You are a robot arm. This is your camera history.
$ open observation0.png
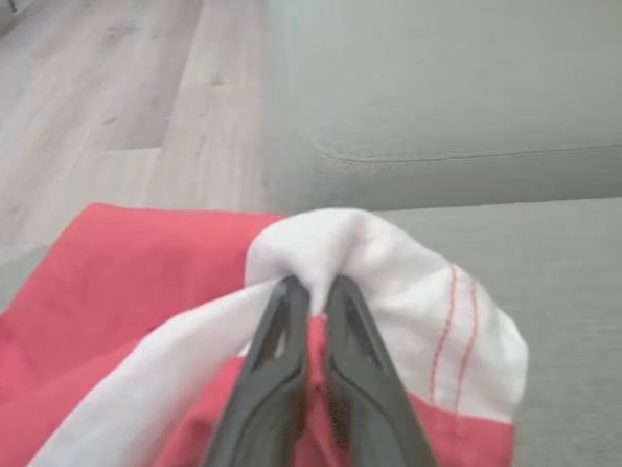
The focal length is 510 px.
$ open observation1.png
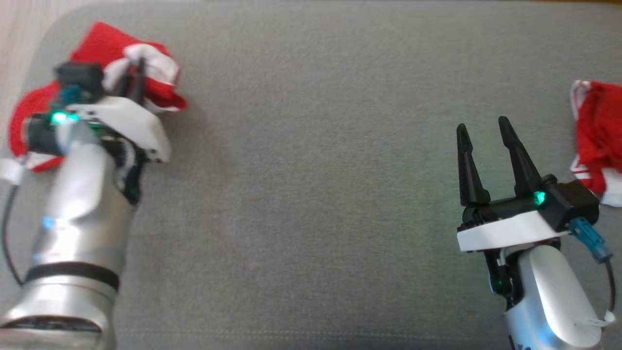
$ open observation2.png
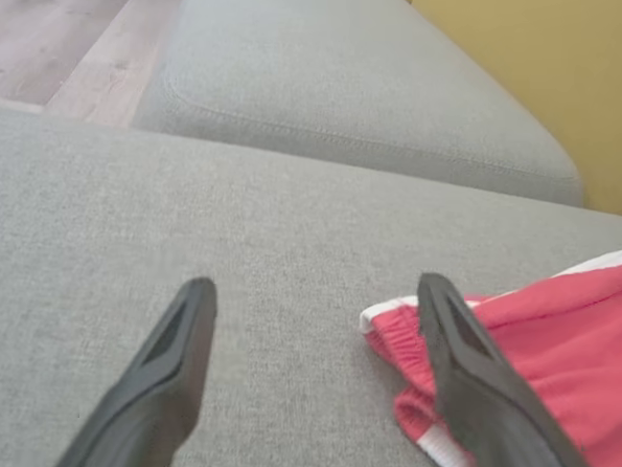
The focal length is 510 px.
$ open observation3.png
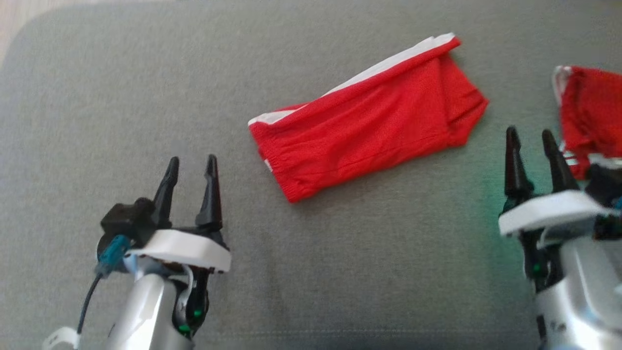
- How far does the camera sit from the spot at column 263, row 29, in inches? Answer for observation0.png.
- That's 67.6 inches.
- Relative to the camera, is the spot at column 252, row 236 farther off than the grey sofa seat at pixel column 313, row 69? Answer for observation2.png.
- no
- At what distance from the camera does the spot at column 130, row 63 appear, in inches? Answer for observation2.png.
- About 57.7 inches.
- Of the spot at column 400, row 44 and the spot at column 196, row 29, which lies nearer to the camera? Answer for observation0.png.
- Should be the spot at column 400, row 44.
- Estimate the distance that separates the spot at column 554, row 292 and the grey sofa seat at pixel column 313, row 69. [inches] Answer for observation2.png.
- Somewhere around 17.9 inches.
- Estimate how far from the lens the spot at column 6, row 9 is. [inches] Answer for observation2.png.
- The camera is 62.5 inches from the spot at column 6, row 9.
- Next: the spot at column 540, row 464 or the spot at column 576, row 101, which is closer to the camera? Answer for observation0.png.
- It's the spot at column 540, row 464.
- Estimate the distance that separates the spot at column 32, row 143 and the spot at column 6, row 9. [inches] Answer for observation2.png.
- Approximately 63.3 inches.
